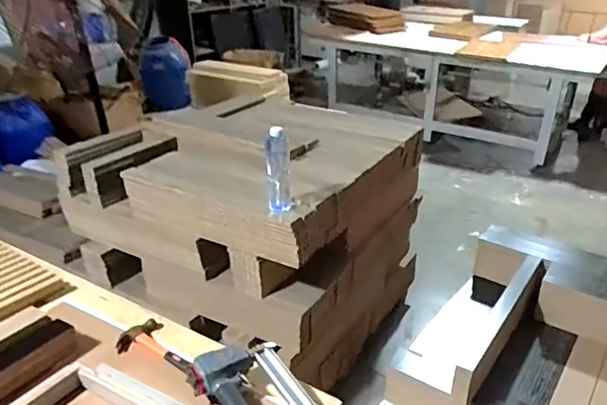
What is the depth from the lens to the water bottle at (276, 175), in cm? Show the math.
Opposite edges: (275, 125), (280, 213)
Actual size parallel to the image plane: about 24.6 cm
Size in pixels = sqrt((280 - 275)^2 + (213 - 125)^2) = 88 px
Focal length: about 510 px
Distance from the camera = focal length * actual size / size in pixels = 510 * 24.6 / 88 = 142.6 cm
